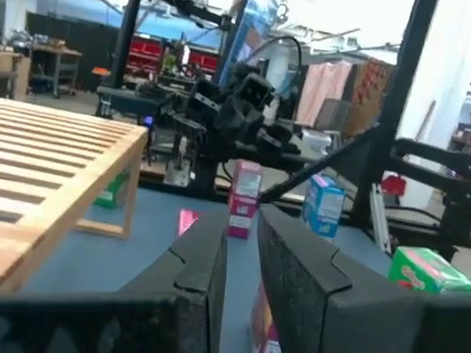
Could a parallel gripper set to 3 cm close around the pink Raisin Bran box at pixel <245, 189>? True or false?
false

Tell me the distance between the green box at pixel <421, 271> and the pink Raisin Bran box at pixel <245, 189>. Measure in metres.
That's roughly 0.302 m.

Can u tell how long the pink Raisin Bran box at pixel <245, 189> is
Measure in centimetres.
It comes to about 13.0 cm.

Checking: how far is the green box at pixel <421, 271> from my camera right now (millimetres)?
351 mm from the camera.

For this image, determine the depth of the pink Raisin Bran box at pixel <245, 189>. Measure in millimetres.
The camera is 608 mm from the pink Raisin Bran box at pixel <245, 189>.

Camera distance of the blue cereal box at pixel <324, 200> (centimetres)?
About 59.3 cm from the camera.

